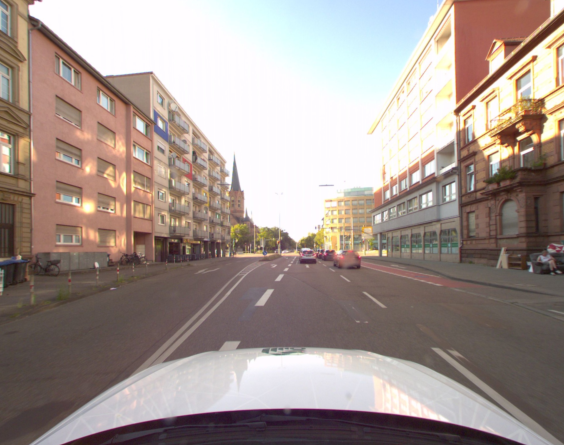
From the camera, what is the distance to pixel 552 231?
1489 centimetres

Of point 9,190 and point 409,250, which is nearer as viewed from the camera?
point 9,190

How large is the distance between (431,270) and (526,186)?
22.8 ft

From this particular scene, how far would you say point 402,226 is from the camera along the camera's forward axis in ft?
115

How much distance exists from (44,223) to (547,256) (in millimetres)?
28188

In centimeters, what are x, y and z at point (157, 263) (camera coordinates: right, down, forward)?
(-1278, 416, 2720)

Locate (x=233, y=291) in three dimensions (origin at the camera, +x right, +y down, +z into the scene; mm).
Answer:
(-1752, 2481, 9552)

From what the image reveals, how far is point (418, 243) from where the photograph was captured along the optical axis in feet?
102

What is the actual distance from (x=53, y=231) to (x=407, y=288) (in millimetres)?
21231

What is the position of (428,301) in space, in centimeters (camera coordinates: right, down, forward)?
(410, 221, 742)

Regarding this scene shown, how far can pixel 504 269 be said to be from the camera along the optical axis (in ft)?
49.2

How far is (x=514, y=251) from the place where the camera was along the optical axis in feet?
51.9

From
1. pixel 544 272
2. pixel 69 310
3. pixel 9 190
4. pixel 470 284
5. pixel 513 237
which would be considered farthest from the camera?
pixel 513 237

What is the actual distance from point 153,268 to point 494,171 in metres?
27.5

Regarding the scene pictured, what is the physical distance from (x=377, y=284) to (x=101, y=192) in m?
22.5

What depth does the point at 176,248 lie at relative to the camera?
1536 inches

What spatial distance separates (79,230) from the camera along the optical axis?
784 inches

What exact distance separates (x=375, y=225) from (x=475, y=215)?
25390mm

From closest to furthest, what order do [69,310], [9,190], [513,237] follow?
[69,310], [9,190], [513,237]

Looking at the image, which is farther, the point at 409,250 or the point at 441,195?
the point at 409,250

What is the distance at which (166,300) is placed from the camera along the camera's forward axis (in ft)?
27.6

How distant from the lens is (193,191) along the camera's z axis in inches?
1710

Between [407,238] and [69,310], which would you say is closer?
[69,310]
